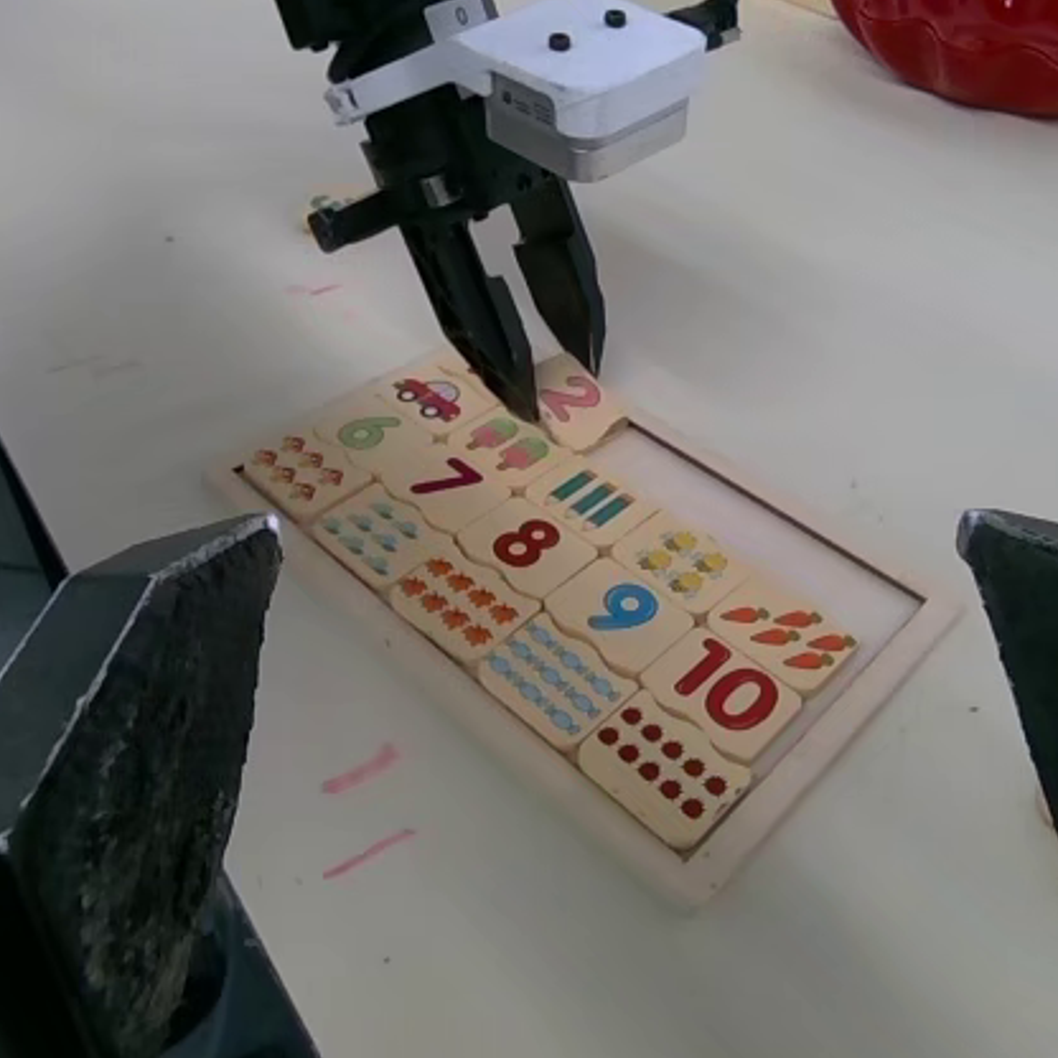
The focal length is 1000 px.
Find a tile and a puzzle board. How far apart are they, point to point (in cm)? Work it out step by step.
Tile: at (647, 756), depth ≈ 24.5 cm
Puzzle board: at (670, 647), depth ≈ 27.1 cm
Difference in the image plane ≈ 2.5 cm
Depth difference = 27.1 − 24.5 = 2.6 cm
Distance = √(difference in the image plane² + depth difference²) = √(2.5² + 2.6²) = 3.6 cm
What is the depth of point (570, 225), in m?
0.333
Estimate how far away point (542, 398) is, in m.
0.348
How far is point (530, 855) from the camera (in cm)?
22.9
